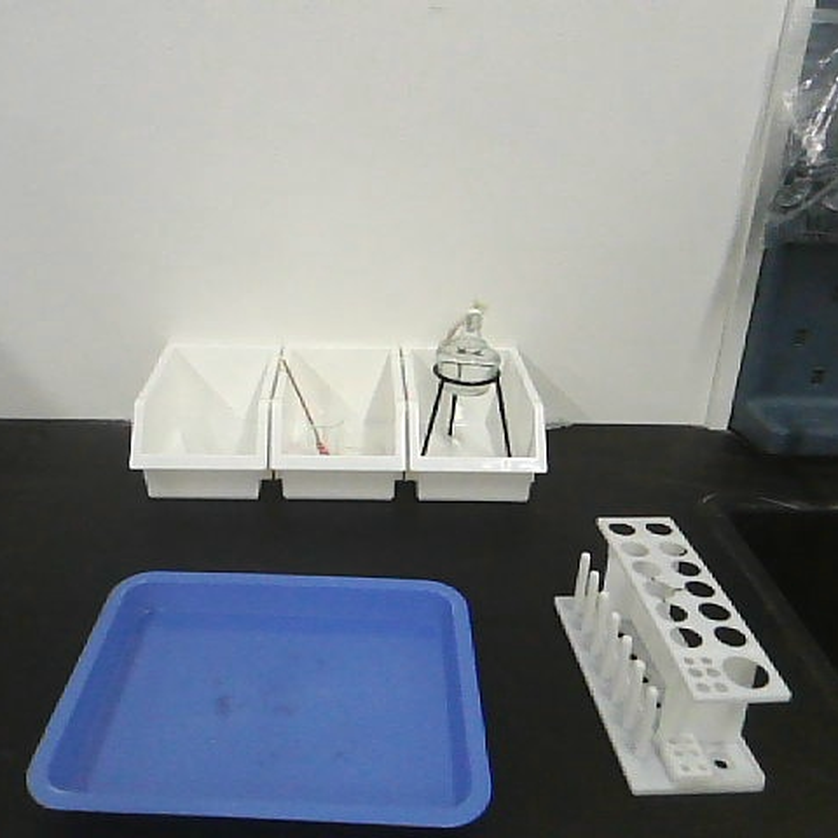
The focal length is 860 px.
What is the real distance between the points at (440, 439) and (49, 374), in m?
0.543
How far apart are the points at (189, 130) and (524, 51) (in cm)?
41.1
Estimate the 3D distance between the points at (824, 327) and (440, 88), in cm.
57.8
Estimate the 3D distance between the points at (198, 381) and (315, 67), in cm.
42.8
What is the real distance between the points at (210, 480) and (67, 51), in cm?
53.6
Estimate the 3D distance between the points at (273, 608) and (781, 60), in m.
0.840
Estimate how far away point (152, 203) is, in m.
1.081
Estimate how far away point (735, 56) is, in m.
1.007
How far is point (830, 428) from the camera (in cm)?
107.7
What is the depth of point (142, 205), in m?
1.085
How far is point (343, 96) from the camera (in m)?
1.026
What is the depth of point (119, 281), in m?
1.125
